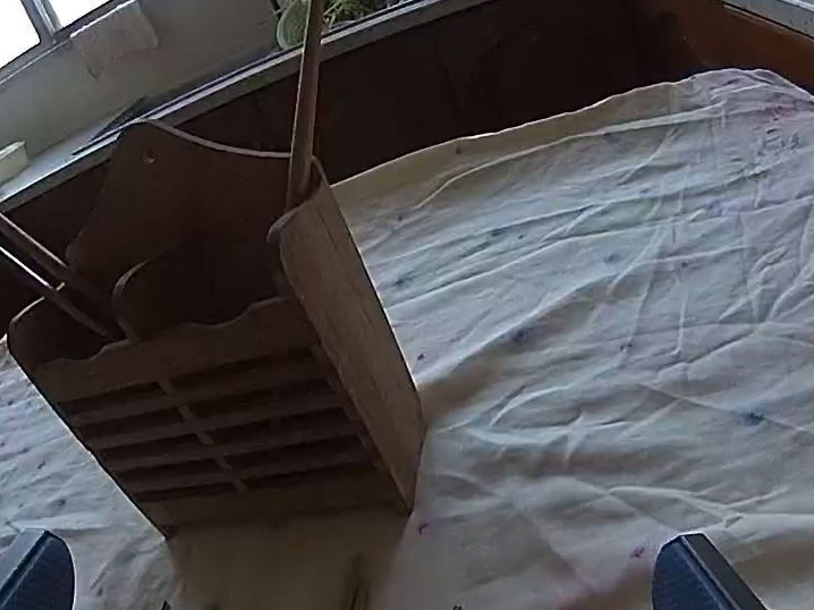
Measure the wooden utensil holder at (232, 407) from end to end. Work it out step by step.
True size ~ 18.5 cm
Endpoints: (117, 146), (278, 517)
Apparent size = sqrt((278 - 117)**2 + (517 - 146)**2) = 404 px
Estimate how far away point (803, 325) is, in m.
0.28
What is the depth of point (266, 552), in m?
0.31
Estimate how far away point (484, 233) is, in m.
0.47
